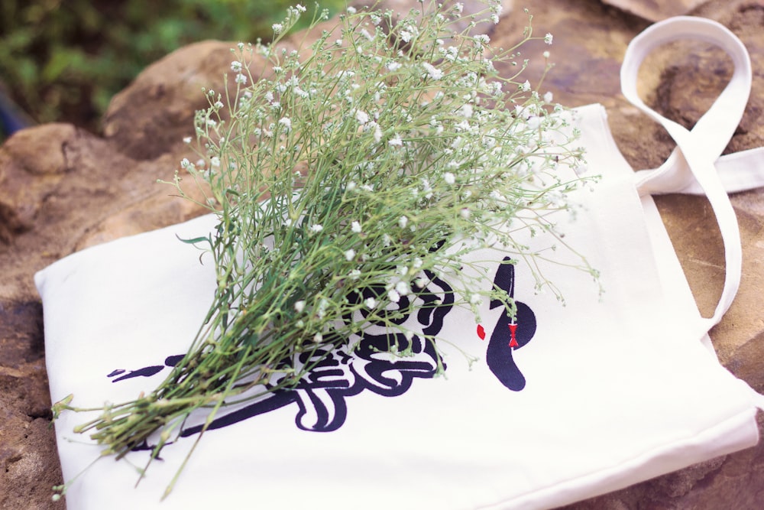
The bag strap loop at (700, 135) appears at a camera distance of 23.9 inches.
